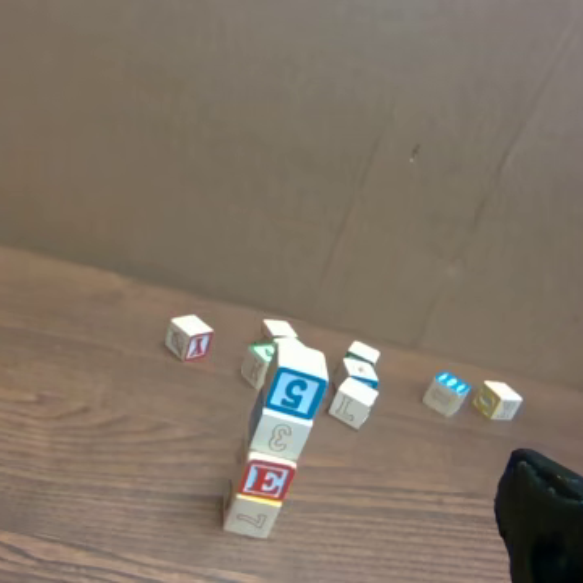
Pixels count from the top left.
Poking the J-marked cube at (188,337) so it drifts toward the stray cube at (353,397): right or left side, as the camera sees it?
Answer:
left
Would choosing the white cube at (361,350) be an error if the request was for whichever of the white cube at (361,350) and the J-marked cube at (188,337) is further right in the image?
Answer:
no
